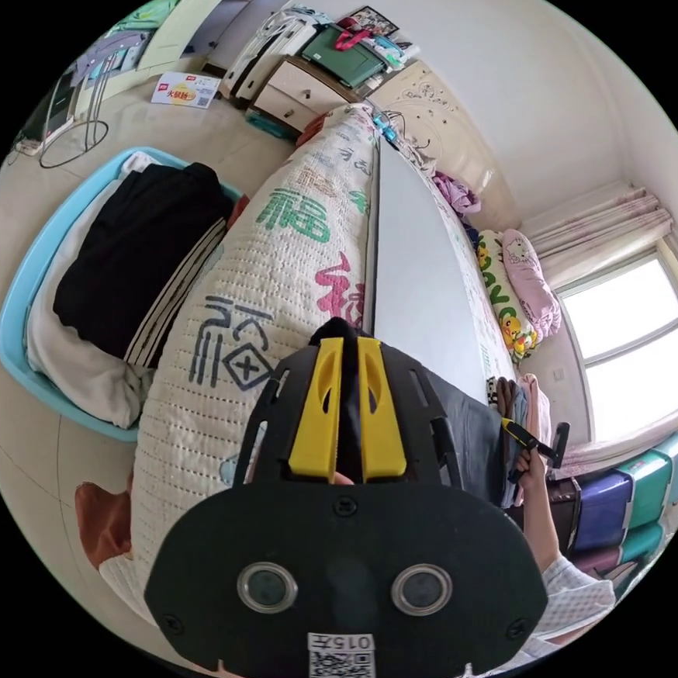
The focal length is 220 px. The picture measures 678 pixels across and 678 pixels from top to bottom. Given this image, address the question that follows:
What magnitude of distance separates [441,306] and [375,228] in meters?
0.225

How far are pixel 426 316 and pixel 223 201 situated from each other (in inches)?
19.90

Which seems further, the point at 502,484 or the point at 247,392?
the point at 502,484

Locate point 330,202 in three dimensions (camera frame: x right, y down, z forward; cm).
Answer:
(-1.6, -22.5, 32.0)

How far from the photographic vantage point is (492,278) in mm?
1296

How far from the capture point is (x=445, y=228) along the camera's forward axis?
874 millimetres

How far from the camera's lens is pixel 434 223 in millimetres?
737

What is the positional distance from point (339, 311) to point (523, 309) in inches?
59.78

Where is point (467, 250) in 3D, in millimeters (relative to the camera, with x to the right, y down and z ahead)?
(824, -568, 1183)

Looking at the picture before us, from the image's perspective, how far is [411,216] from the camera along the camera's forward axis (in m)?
0.540

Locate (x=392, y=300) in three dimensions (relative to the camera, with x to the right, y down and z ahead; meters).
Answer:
(0.078, -0.056, 0.308)

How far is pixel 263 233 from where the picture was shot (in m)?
0.217

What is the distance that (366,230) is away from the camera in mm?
357

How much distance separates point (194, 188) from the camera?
322 millimetres

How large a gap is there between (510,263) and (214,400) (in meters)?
1.876

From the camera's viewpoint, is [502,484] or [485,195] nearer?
[502,484]

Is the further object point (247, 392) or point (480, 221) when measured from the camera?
point (480, 221)

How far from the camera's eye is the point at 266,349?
0.173 metres

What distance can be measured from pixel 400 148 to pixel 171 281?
4.790 ft

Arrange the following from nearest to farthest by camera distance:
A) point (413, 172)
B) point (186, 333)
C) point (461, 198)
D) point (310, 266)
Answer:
point (186, 333)
point (310, 266)
point (413, 172)
point (461, 198)

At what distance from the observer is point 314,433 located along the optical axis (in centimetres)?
7.2

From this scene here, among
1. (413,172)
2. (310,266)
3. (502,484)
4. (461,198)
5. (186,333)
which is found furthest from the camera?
(461,198)

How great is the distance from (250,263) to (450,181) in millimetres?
2065
